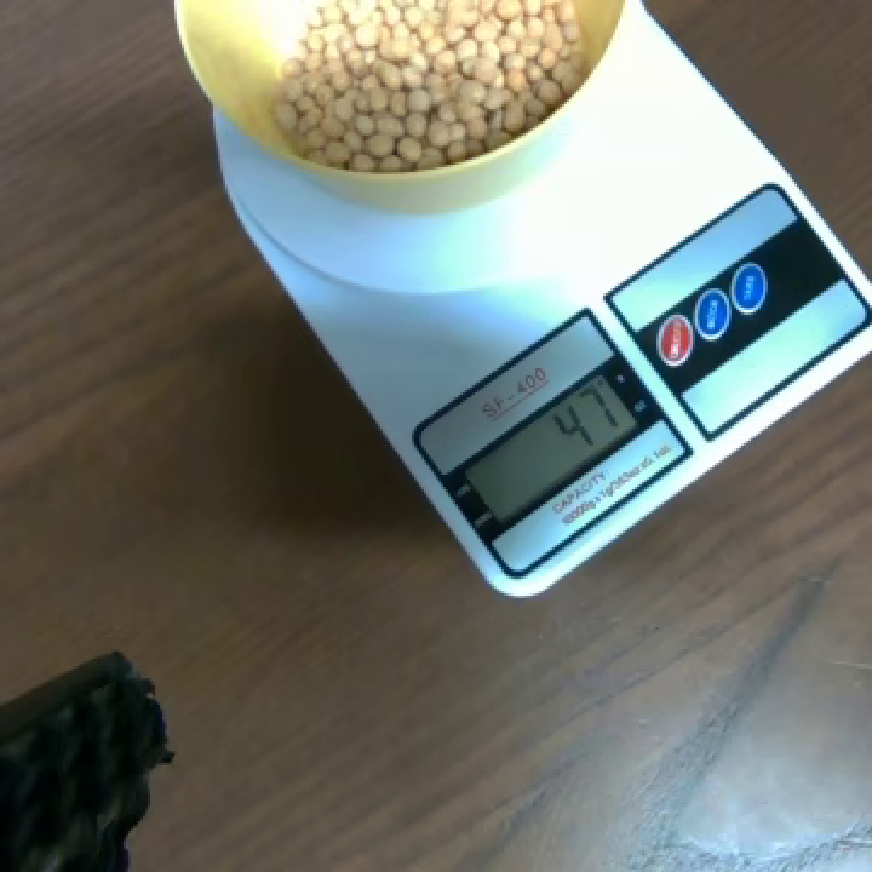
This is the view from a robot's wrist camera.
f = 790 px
For someone standing behind the camera and looking the same way, is the display to their left or right?
Answer: right
If you read the photo like a line of English text, does the display come after or before the middle?
Answer: after
